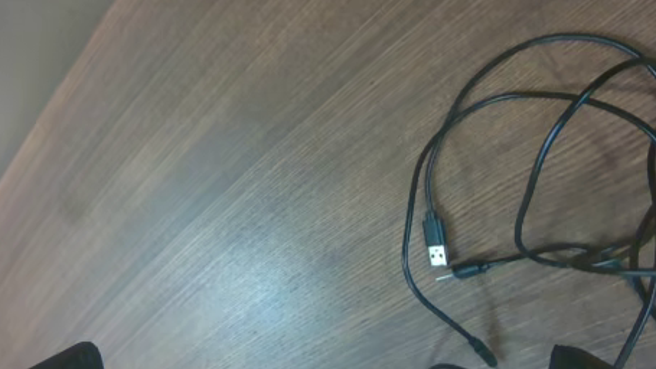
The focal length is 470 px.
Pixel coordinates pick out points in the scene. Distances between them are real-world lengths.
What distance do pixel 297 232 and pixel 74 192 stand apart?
0.293 meters

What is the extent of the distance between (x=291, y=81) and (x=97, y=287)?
0.314 metres

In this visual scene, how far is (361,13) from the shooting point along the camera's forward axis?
31.8cm

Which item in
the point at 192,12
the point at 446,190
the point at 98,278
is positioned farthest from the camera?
the point at 98,278

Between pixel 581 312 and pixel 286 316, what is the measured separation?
204 millimetres

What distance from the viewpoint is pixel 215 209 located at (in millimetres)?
393

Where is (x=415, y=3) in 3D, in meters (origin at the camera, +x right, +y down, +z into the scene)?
(0.056, -0.115, 0.299)

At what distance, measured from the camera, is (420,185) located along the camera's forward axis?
0.300m

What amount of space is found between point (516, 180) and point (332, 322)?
6.39 inches

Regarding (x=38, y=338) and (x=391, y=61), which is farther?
(x=38, y=338)

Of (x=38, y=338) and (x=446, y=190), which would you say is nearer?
(x=446, y=190)

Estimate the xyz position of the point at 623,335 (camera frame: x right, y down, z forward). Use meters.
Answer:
(0.158, 0.080, 0.243)

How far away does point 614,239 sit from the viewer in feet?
0.802

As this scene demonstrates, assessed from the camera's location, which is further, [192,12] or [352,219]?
[192,12]

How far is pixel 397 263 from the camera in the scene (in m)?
0.310

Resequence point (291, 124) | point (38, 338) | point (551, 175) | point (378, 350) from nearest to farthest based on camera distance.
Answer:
point (551, 175) → point (378, 350) → point (291, 124) → point (38, 338)

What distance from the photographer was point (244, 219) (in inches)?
14.86

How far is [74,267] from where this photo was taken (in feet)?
1.660

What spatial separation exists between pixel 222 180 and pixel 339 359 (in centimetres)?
17.0

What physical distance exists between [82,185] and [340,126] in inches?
12.44

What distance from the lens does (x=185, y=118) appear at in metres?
0.409

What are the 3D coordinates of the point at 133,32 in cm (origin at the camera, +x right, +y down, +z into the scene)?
(-18.2, -14.2, 44.1)

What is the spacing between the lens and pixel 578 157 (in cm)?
25.3
